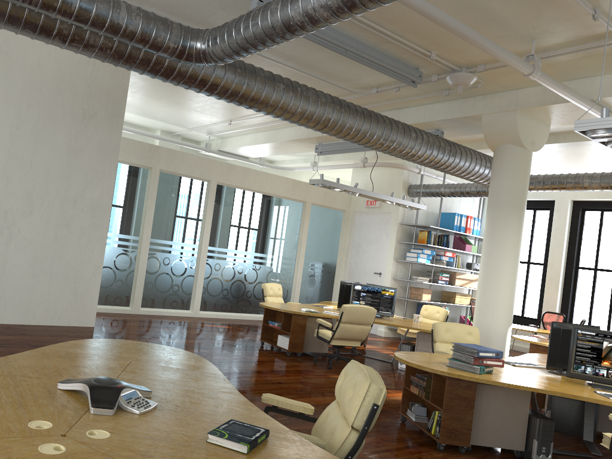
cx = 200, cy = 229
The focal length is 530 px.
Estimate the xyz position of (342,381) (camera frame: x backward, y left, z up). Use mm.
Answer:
(-3204, -859, -916)

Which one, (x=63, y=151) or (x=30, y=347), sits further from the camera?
(x=63, y=151)

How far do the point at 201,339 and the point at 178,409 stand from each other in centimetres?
641

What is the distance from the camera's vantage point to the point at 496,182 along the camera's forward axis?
316 inches

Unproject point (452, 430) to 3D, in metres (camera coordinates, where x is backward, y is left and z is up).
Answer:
(-4.86, -2.31, -1.84)

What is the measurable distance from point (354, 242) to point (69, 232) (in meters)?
8.24

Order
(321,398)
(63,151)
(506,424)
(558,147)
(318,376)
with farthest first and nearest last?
1. (558,147)
2. (63,151)
3. (318,376)
4. (321,398)
5. (506,424)

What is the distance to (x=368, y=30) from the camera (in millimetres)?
6428

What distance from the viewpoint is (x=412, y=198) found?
43.1 feet

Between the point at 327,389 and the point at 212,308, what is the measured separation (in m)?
5.50

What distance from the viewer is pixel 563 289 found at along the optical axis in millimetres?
13155

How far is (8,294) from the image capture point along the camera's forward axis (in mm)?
8000

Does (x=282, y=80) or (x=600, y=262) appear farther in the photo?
(x=600, y=262)

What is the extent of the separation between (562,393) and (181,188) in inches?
316

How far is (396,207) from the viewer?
13.0 m

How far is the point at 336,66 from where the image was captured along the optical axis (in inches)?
304

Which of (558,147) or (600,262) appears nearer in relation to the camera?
(558,147)

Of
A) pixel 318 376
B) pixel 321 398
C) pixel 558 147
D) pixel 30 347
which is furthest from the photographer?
pixel 558 147

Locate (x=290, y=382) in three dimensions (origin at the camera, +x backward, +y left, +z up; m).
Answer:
(-6.75, -1.15, -1.95)

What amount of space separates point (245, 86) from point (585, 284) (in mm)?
17430

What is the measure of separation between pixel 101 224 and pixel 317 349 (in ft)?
13.6

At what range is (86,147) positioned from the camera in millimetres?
8551

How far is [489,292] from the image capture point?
7.91 metres
